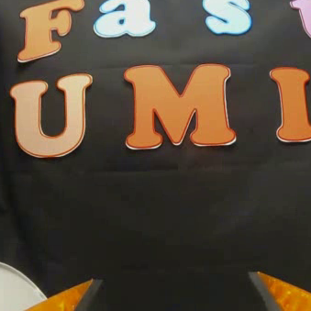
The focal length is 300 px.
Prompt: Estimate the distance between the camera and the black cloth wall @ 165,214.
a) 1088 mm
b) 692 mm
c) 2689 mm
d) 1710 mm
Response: a

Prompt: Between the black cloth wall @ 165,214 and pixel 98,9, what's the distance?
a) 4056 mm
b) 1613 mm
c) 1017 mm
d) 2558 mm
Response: c

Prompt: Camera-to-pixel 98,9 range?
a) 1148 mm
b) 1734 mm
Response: a

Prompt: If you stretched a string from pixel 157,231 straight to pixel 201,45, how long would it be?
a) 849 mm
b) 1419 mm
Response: a

